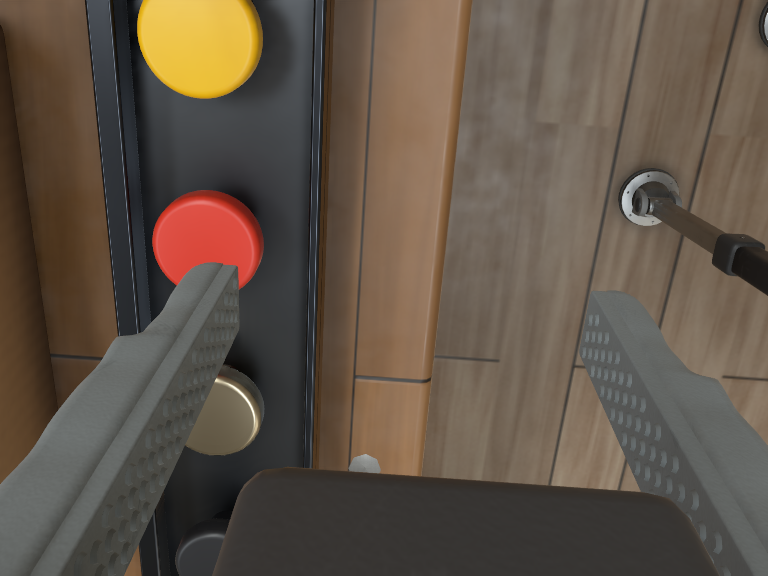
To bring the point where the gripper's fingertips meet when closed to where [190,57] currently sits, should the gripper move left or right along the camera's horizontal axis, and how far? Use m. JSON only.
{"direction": "left", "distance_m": 0.092}

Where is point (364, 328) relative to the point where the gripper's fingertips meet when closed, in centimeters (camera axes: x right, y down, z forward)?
(-1.8, 2.0, 27.0)

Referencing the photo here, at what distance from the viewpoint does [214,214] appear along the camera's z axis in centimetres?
34.6

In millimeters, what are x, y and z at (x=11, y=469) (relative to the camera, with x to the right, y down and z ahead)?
(-213, 104, 409)

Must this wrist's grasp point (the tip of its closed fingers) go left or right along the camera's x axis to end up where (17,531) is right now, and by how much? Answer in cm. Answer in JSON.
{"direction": "left", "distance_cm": 5.0}

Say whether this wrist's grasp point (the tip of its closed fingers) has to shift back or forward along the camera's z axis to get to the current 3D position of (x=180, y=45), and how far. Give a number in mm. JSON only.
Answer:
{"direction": "forward", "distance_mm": 146}

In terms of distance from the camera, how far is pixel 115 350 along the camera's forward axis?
12.5 cm

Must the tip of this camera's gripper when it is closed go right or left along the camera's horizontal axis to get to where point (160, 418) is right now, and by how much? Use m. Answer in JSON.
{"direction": "left", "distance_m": 0.042}

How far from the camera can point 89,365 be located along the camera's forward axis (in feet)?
1.491

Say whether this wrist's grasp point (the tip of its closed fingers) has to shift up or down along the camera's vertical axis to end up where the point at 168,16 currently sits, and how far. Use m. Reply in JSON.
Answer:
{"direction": "up", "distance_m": 0.123}

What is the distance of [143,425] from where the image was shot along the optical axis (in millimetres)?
107

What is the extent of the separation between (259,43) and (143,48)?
5.1cm

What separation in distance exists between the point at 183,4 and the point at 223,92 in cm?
4.0

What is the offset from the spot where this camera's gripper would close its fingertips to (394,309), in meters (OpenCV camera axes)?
(0.000, 0.008, 0.264)

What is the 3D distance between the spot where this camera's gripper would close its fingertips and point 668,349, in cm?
5.7

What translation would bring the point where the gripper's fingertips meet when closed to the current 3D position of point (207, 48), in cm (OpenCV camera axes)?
(-8.4, -11.0, 14.7)

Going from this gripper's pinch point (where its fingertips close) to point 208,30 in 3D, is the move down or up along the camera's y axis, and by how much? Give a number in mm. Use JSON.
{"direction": "up", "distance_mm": 117}

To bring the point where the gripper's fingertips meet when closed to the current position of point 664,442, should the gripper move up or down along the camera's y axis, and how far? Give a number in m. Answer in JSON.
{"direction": "down", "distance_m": 0.020}

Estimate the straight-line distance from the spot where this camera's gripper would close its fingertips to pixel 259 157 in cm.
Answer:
22.7

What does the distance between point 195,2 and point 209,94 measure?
0.039m
